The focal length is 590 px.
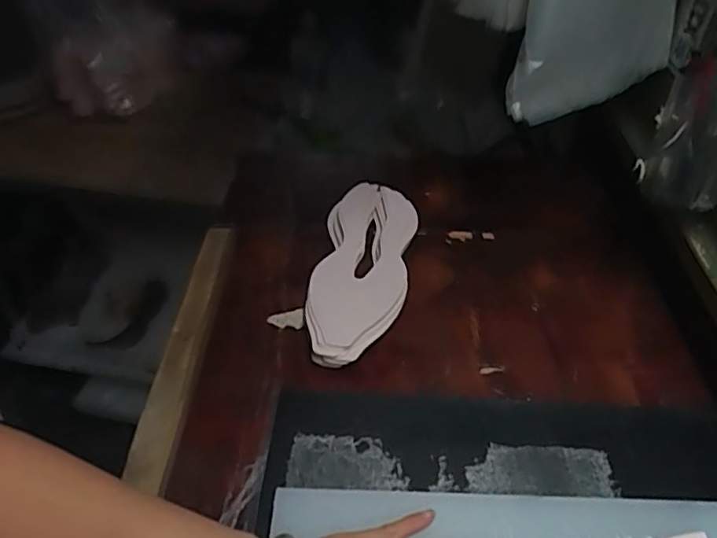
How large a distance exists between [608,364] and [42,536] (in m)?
0.49

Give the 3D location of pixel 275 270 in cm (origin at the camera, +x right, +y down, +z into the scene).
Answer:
(-9.4, 0.1, 67.0)

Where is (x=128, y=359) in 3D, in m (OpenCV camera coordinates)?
(-0.537, 0.212, 1.385)

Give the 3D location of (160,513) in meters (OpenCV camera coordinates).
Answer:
(-0.116, 0.143, 0.348)

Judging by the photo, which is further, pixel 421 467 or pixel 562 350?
pixel 562 350

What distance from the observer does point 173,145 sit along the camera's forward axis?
1339 millimetres

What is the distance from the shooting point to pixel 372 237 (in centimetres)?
73.8

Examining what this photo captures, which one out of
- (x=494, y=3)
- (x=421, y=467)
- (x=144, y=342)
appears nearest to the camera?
(x=421, y=467)

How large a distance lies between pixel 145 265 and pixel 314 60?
690 millimetres

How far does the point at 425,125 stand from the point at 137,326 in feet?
2.70

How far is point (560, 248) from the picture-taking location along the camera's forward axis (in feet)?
2.39

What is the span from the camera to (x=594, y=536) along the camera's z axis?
1.395 ft

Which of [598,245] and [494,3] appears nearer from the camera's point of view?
[494,3]

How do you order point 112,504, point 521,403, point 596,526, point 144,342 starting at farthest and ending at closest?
1. point 144,342
2. point 521,403
3. point 596,526
4. point 112,504

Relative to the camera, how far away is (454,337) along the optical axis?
60.6cm

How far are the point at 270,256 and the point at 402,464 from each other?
29.5cm

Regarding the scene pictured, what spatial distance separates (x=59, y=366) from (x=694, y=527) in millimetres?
1355

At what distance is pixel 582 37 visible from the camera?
0.57 metres

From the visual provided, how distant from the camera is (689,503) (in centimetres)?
44.6

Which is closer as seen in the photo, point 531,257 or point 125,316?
point 531,257

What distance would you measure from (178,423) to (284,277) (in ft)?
0.71

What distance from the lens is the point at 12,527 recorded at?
0.989ft

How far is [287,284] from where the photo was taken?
2.179ft
